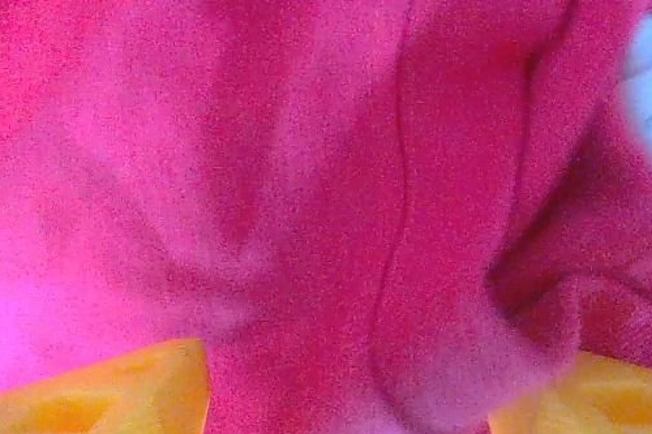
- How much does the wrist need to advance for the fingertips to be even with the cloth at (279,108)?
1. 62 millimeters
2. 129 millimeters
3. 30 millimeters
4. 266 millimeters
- 3.
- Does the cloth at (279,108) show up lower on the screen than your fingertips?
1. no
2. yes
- 1.
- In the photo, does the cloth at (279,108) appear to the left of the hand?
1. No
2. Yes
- 2.
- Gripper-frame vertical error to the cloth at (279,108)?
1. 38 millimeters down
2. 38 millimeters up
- 2.
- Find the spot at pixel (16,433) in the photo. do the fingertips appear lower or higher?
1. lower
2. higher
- 2.
